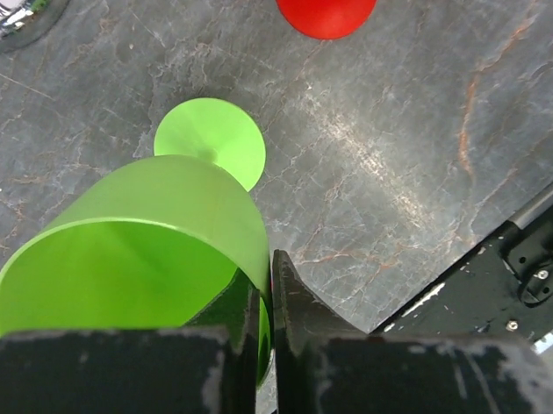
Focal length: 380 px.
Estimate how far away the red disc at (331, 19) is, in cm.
26.8
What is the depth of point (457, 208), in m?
0.312
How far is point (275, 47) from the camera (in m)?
0.270
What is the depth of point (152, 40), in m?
0.263
